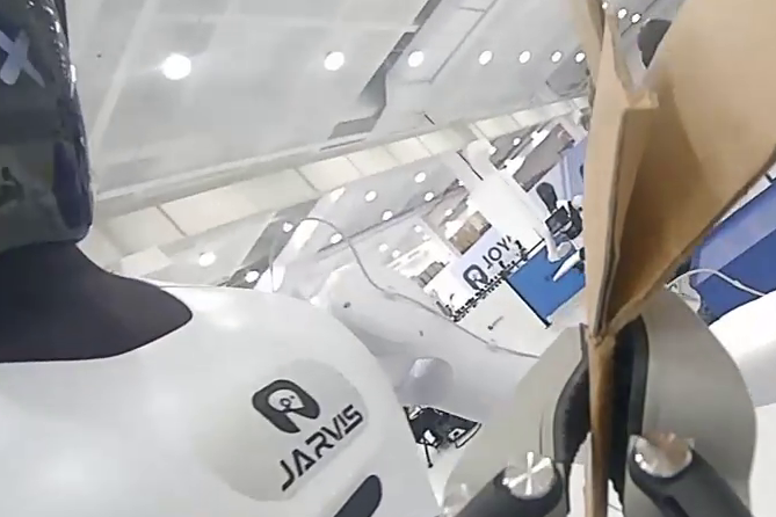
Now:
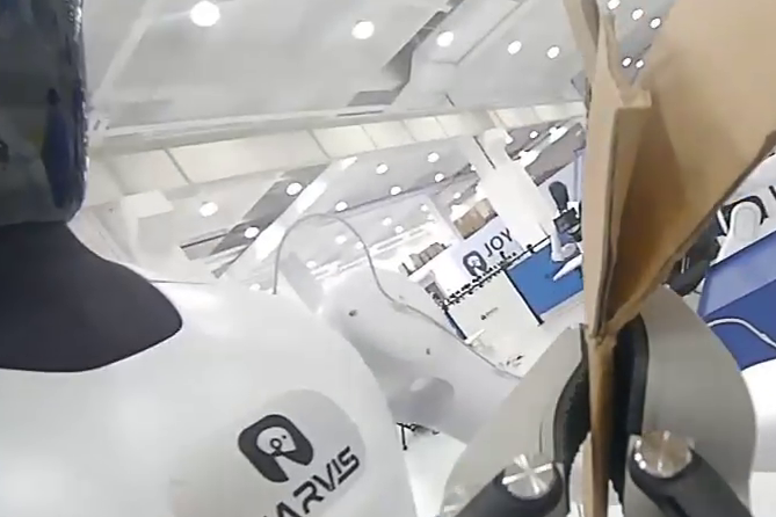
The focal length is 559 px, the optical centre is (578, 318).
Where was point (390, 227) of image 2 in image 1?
[387, 253]
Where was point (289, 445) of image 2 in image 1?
[297, 403]
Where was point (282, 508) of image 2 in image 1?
[297, 453]
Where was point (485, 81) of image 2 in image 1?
[461, 95]
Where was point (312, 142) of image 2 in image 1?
[299, 179]
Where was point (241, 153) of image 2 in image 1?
[232, 198]
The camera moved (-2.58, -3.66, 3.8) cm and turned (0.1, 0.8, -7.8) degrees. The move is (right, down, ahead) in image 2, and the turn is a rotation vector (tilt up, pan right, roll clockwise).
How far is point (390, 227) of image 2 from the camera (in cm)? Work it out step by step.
In image 1: (387, 253)
Lens distortion: small
Corrected for the turn = (387, 253) rotated by (-0.1, -0.8, 7.8) degrees = (389, 228)
Parallax in x = 389 − 390 = -1 px, too small to triangulate
Estimated depth ≈ 595.1 cm
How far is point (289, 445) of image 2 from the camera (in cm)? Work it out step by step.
In image 1: (297, 403)
Lens distortion: too large to triangulate
Estimated depth ≈ 26.6 cm
